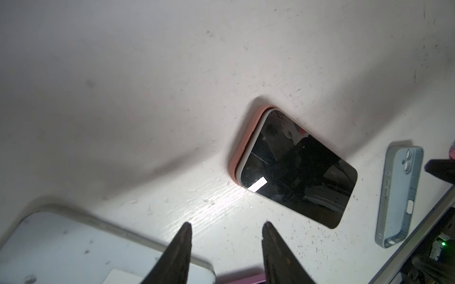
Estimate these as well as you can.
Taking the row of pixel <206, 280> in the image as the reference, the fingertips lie above it.
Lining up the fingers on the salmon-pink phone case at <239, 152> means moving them 1.3 cm to the right and 1.2 cm up.
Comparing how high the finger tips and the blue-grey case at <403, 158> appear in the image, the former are lower.
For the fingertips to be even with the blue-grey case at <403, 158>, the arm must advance 13.9 cm.
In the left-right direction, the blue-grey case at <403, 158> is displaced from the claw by 27.1 cm to the right.
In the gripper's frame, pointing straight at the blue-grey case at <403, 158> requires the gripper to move down.
